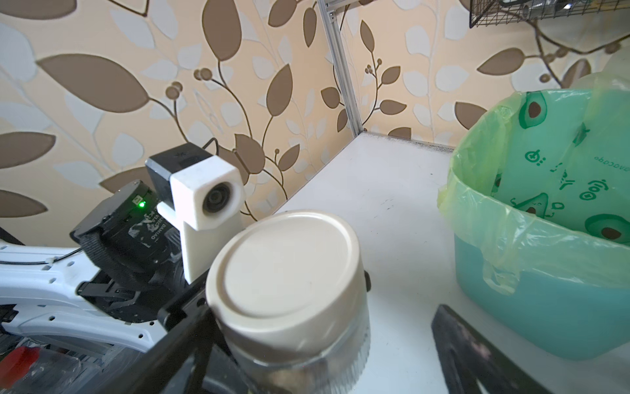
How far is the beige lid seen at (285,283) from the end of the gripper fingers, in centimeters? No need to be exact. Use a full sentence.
The beige lid seen at (285,283) is located 2 centimeters from the end effector's fingertips.
